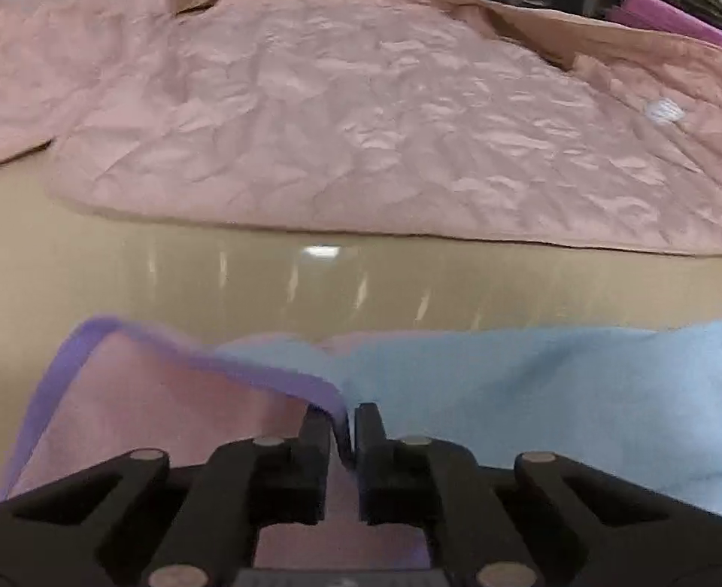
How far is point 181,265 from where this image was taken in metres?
0.242

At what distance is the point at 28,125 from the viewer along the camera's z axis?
29.5cm

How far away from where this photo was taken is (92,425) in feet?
0.540

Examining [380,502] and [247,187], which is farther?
[247,187]

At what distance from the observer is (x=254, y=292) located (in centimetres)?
23.9

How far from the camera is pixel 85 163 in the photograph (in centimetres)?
27.5

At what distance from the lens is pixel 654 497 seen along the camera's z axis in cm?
7.6

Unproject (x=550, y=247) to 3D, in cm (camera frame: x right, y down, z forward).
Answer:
(11.0, -2.6, 31.4)

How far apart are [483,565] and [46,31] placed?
54.4 centimetres

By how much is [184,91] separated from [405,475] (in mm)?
328

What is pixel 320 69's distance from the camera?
0.441 m

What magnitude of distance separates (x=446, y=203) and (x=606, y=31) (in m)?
0.458

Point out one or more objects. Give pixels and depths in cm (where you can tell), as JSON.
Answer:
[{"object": "light blue cloth", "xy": [608, 405]}, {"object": "beige table", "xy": [233, 272], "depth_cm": 24.6}, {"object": "pink quilted jacket", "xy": [346, 120], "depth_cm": 36.8}]

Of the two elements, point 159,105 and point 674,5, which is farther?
point 674,5

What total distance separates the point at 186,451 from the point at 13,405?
7.1cm

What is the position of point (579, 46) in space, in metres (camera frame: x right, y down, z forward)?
(0.277, -0.308, 0.625)

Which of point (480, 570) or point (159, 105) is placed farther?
point (159, 105)

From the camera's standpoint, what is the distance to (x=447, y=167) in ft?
1.133
